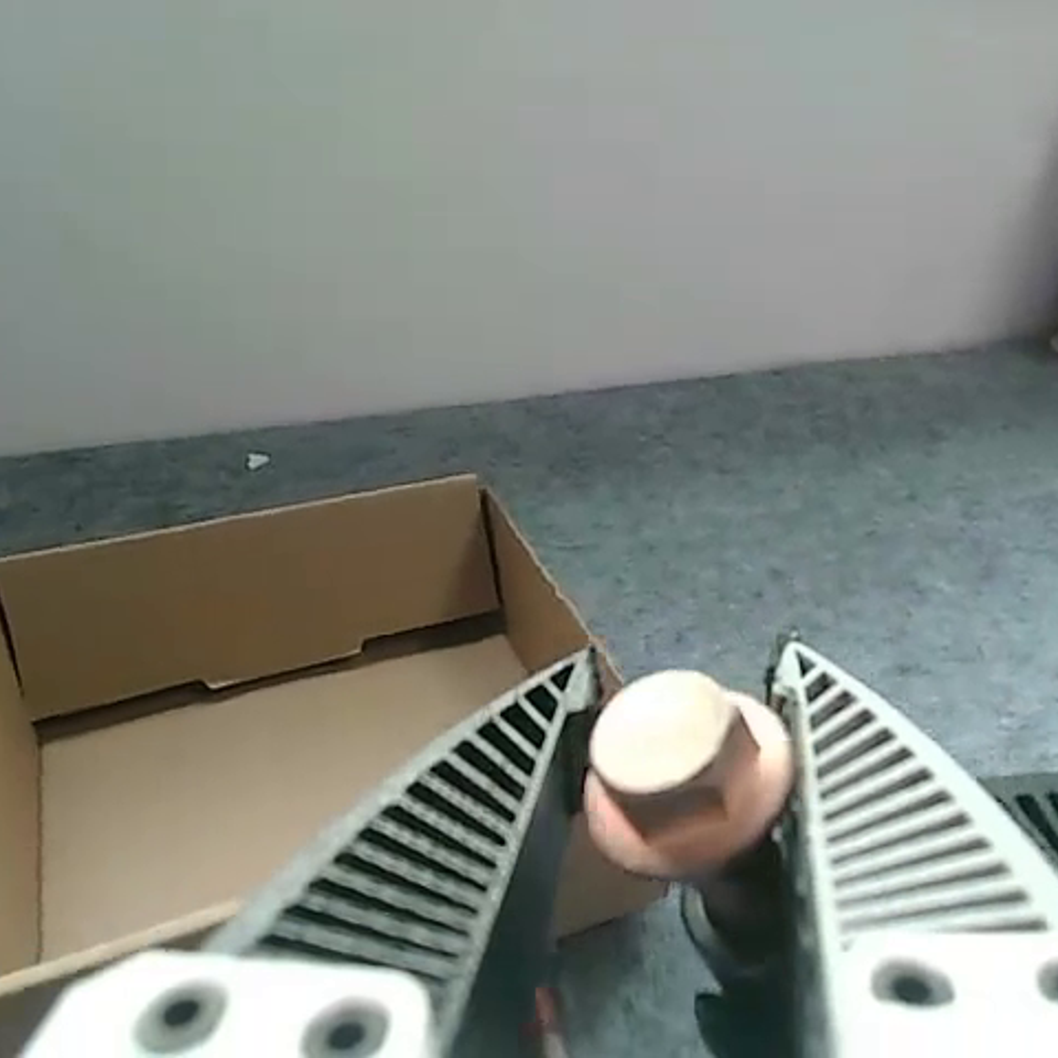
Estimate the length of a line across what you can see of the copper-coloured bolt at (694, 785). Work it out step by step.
Physical span ~ 2.2 cm
Edges: (591, 734), (770, 823)
Apparent span = sqrt((770 - 591)**2 + (823 - 734)**2) = 200 px
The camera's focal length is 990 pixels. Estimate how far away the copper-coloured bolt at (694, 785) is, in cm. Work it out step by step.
Distance = focal length * physical span / apparent span = 990 * 2.2 / 200 = 10.9 cm
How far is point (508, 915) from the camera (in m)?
0.09
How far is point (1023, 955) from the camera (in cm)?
7.6
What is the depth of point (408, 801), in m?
0.10
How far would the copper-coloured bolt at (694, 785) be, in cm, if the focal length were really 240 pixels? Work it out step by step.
Distance = focal length * physical span / apparent span = 240 * 2.2 / 200 = 2.6 cm
